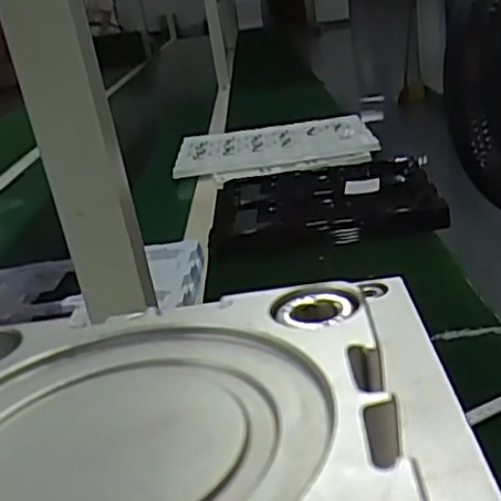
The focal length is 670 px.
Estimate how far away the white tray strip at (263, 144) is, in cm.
136.1
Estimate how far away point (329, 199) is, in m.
1.022
